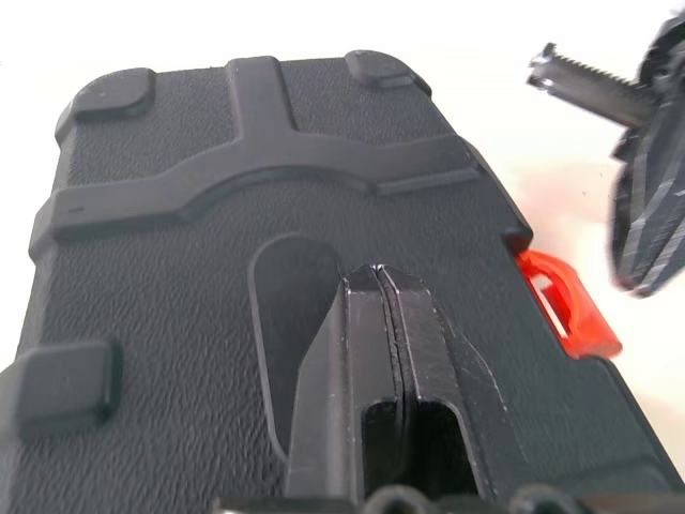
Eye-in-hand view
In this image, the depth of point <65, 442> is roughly 8 cm.
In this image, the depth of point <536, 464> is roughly 9 cm.
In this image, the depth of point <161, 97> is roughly 15 cm.
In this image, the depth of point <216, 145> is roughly 13 cm.
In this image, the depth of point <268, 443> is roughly 8 cm.
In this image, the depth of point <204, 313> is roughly 10 cm.
